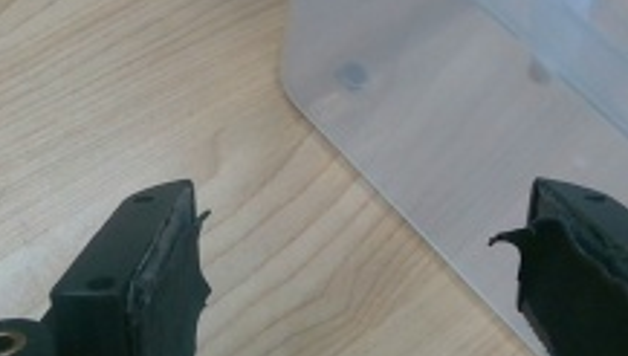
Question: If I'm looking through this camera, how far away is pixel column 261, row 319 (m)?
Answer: 0.187

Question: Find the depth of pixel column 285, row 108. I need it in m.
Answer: 0.230

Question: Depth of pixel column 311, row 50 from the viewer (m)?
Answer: 0.207

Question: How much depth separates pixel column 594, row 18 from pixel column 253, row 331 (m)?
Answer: 0.062

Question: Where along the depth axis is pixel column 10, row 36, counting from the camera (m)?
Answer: 0.225

